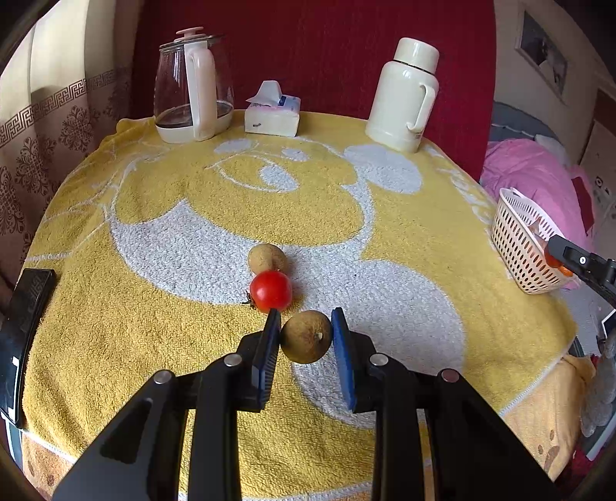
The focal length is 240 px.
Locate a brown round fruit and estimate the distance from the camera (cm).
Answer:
(305, 337), 11.0 cm

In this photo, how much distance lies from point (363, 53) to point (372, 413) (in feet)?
3.536

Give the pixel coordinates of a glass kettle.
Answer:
(191, 103)

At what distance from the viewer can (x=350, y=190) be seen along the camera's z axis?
0.281 m

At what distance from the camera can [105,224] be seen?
0.186m

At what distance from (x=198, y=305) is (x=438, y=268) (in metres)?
0.221

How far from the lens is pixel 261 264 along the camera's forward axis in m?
0.166

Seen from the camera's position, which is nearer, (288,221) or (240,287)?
(240,287)

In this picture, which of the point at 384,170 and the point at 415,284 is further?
the point at 384,170

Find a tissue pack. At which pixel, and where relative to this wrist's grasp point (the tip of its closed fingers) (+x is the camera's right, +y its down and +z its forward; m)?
[272, 115], offset (-0.055, -0.266, 0.214)

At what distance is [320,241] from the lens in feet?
0.709

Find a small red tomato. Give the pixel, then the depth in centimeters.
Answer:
[270, 290], 15.0 centimeters

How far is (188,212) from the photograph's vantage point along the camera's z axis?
0.720 feet

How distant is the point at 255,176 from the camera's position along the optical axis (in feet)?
0.892

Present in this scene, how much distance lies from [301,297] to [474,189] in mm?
415

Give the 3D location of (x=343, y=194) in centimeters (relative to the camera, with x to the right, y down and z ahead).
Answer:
(4.5, -7.0, 27.2)

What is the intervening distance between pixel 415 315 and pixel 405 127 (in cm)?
37.7

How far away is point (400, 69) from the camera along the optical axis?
1.032 feet

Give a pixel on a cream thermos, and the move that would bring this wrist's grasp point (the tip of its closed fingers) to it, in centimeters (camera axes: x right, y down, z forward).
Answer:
(404, 96), offset (18.4, -32.7, 21.0)

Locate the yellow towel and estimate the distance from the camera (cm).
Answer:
(153, 328), 13.7 cm

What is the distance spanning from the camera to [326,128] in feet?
1.398

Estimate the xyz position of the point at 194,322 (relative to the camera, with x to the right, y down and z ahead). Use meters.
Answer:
(-0.077, 0.047, 0.147)

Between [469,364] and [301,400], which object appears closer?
[301,400]
